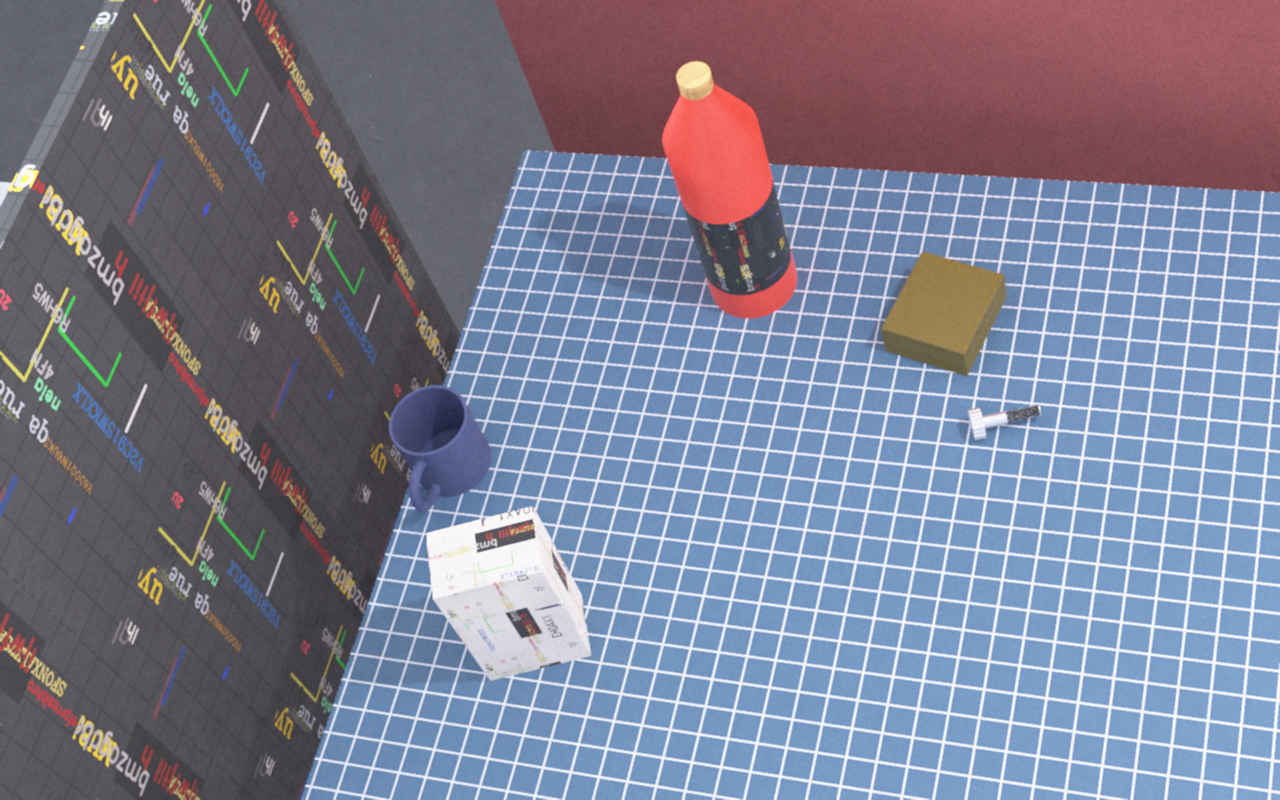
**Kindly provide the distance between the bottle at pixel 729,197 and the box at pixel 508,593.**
A string stretched from the bottle at pixel 729,197 to the box at pixel 508,593 would measure 1.4 ft.

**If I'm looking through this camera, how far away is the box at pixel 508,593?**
From the viewpoint of this photo, the box at pixel 508,593 is 5.2 ft away.

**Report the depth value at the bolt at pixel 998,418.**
The bolt at pixel 998,418 has a depth from the camera of 5.7 ft.

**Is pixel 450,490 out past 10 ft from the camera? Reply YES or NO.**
NO

